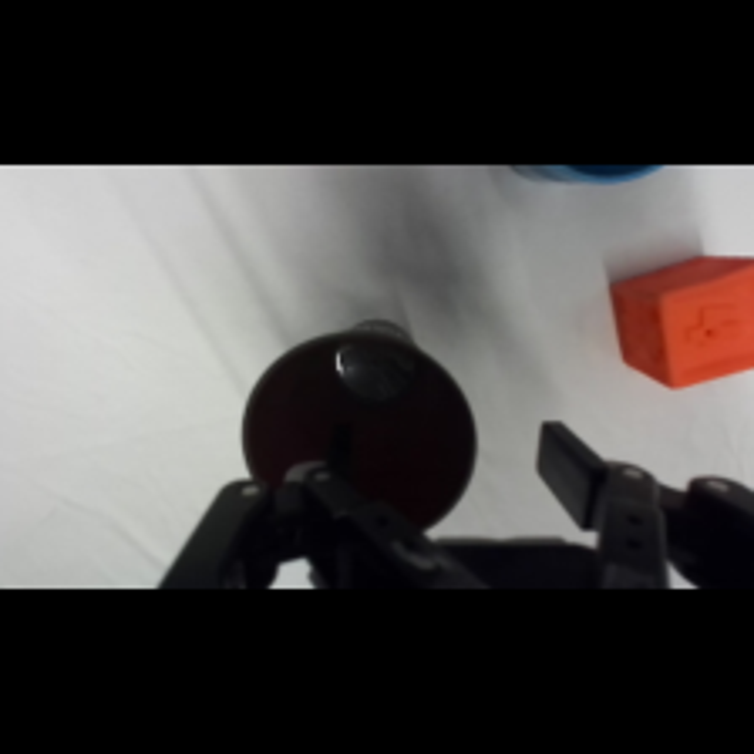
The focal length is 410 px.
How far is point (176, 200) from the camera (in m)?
0.254
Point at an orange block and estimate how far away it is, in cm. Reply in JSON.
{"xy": [688, 324], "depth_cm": 20.8}
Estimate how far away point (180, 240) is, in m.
0.261
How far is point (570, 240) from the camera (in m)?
0.242
